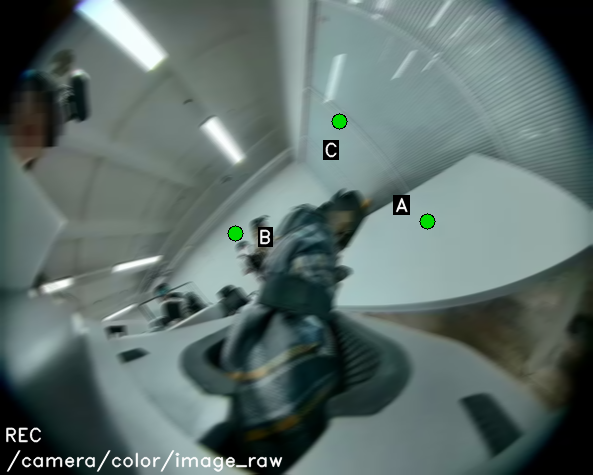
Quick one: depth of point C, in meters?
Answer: 1.32m
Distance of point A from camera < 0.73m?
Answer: yes
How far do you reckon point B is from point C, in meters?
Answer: 3.27m
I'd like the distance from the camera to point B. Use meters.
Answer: 3.49m
